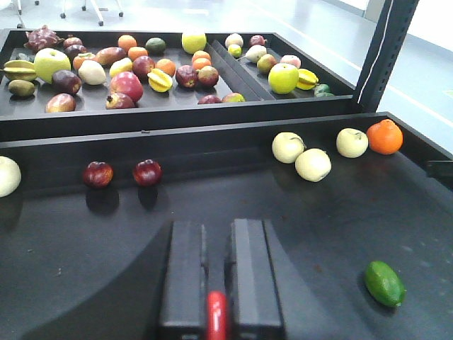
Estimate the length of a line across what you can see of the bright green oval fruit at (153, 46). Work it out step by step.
Real size ≈ 8.5 cm
Edge pixels: (145, 46), (165, 46)
Size in pixels = 165 − 145 = 20 px
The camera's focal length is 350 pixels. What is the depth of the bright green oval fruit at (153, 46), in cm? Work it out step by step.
Depth = focal length × real size ÷ size in pixels = 350 × 8.5 ÷ 20 = 148.8 cm
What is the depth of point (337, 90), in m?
1.255
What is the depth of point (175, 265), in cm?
8.8
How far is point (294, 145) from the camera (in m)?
0.882
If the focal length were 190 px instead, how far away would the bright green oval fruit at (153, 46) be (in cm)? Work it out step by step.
Depth = focal length × real size ÷ size in pixels = 190 × 8.5 ÷ 20 = 80.8 cm
